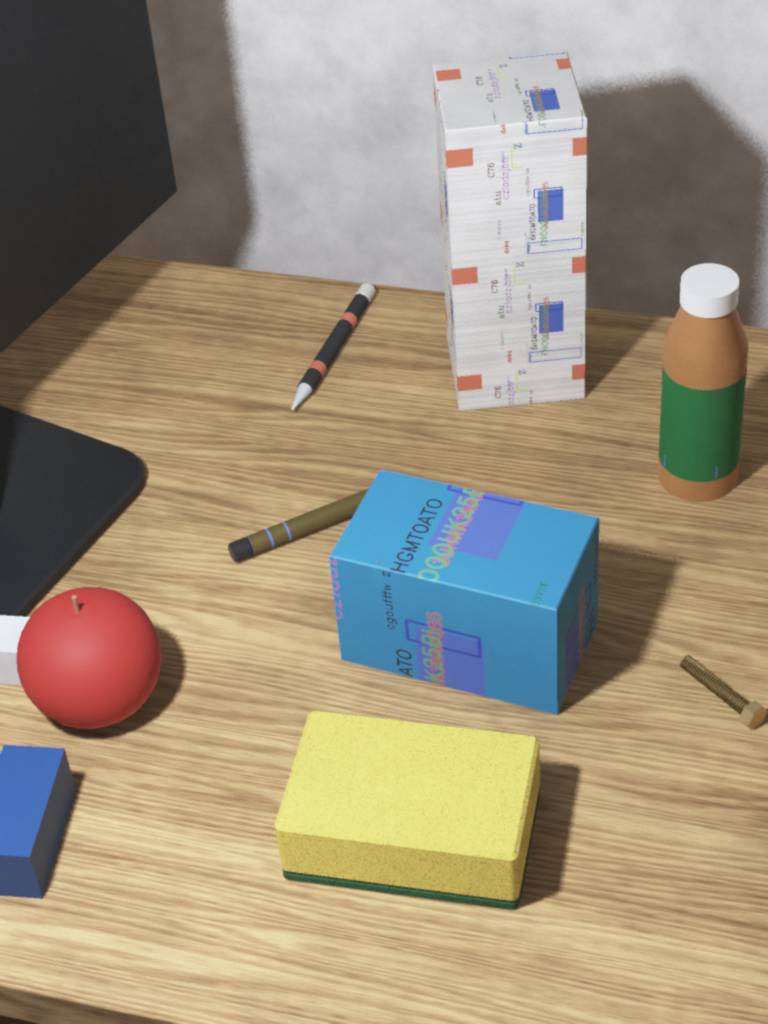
The box at <467, 589> to the spot at <191, 899>, how far (centimetres)? A rough figure will do. Leave out the unit.
20

distance from camera to the marker at <295, 527> (centimetres)? A rough figure will do. Leave out the unit.
107

How far off is the box at <467, 589> from whoever took this picture (centimetres)? A rough figure will do. Leave out the unit.
93

Distance of the sponge at <410, 809> from the lens (centimetres)? A rough figure will do. Leave out the unit.
88

How far into the scene is the spot at <217, 535>, counting from the camera (centimetres)? A rough figure will do. Leave out the unit.
108

How far away from the viewer does the spot at <426, 177> sit (centimetres)? A rough figure will do. Leave out the unit.
135

Let me check the distance from the spot at <588, 522> to the pen at <334, 343>. I need it in centimetres. A rough figure will do. Leave out the unit.
29

